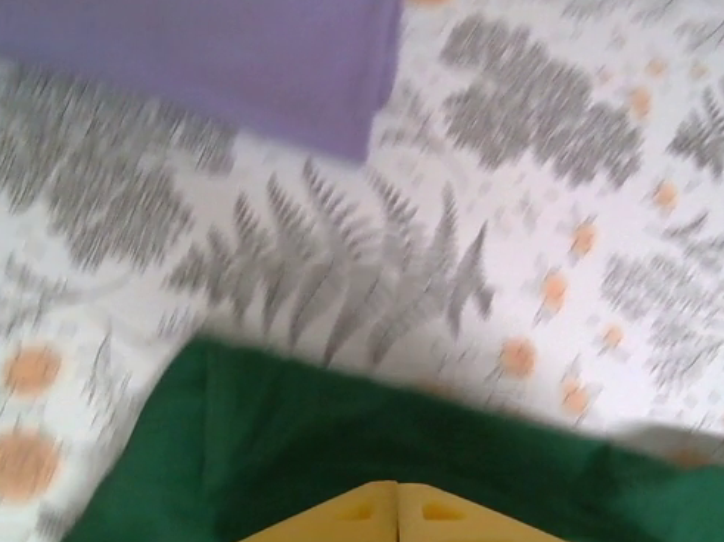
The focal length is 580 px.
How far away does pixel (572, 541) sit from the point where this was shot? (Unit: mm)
264 mm.

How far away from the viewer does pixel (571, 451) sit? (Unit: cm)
27.7 cm.

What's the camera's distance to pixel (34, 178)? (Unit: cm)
26.2 cm.

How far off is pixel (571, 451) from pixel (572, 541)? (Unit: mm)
42 mm.

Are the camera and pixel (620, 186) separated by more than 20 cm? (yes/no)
Yes.

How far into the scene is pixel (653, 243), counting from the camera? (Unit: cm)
31.7 cm.

